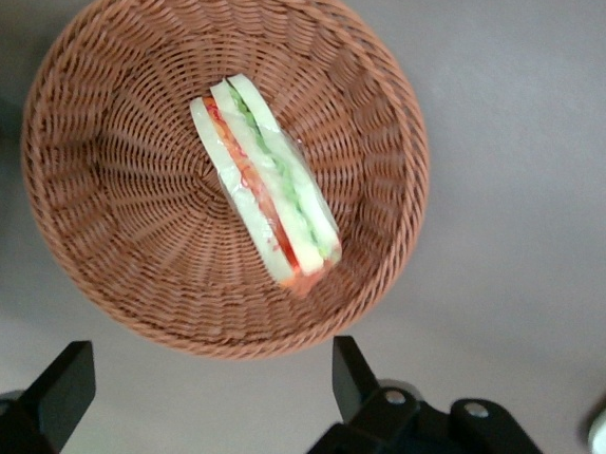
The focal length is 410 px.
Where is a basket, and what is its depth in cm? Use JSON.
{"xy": [120, 181], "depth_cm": 34.0}
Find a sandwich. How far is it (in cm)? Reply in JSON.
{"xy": [268, 185], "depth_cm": 24.5}
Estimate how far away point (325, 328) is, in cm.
32.4
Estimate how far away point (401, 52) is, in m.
0.304
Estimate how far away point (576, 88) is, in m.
0.303
